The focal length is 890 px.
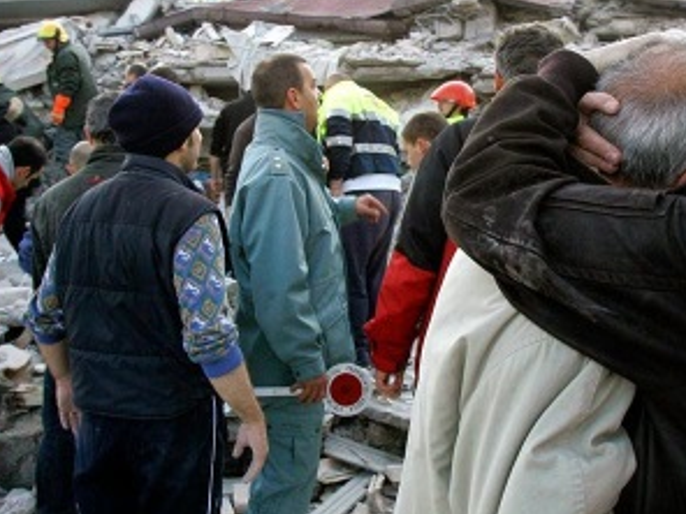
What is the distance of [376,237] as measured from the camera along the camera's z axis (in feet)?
20.3

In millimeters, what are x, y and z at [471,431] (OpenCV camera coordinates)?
(168, 227, 1141)

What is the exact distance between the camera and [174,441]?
9.70 feet

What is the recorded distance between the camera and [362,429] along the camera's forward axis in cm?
562

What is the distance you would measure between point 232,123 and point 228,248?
3.70 metres

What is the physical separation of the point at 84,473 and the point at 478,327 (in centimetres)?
216

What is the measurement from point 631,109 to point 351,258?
16.3 feet

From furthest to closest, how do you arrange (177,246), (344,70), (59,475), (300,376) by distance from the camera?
(344,70), (59,475), (300,376), (177,246)

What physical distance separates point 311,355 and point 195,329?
0.77 m

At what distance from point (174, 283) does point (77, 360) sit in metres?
0.46

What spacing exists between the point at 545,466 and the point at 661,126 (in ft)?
1.65

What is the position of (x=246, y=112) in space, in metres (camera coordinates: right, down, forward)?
(-0.77, -1.17, 7.20)

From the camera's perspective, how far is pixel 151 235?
2886mm

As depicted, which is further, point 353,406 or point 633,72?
point 353,406

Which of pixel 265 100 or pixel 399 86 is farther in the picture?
pixel 399 86

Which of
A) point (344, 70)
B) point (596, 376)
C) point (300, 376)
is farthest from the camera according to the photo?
point (344, 70)

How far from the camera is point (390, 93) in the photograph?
11.6m

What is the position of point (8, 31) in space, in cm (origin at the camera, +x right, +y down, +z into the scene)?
(-589, -399, 1607)

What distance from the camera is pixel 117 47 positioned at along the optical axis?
46.3ft

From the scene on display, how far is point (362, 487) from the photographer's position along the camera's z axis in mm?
5140

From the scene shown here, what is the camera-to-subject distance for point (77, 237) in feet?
9.87

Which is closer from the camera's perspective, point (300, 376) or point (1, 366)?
point (300, 376)

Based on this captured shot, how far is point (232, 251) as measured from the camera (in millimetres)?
3661
